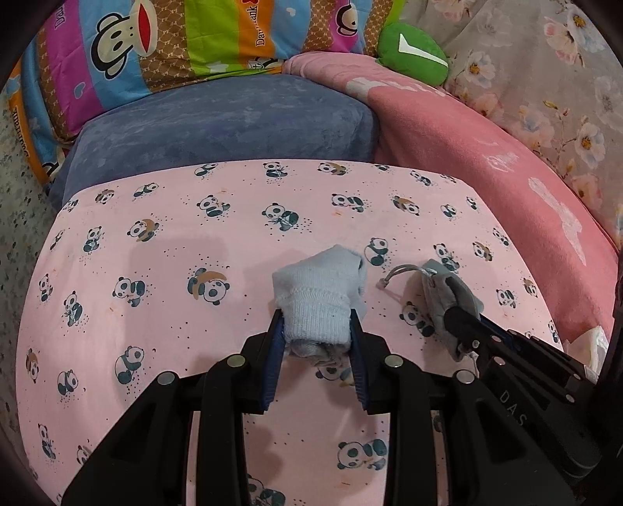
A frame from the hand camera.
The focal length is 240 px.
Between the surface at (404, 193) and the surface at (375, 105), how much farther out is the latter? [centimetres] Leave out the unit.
21.1

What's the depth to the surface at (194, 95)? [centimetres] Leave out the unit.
43.9

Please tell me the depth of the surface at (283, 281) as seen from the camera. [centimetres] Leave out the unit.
11.1

